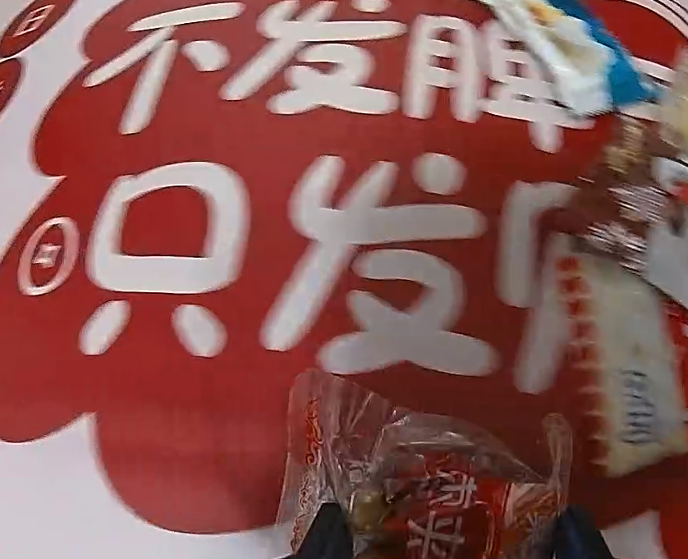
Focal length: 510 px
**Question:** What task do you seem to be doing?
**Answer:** Picking up a small wrapped snack with the gripper.

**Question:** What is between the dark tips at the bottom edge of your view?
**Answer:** a clear and red snack packet

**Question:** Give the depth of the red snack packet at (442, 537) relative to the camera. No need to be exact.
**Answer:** 9 cm, roughly.

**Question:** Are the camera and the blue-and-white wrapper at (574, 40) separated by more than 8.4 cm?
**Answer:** yep

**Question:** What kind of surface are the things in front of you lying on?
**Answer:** a red and white printed surface with large Chinese characters

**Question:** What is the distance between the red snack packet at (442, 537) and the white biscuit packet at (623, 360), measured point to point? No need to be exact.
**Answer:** Roughly 8 cm in a straight line.

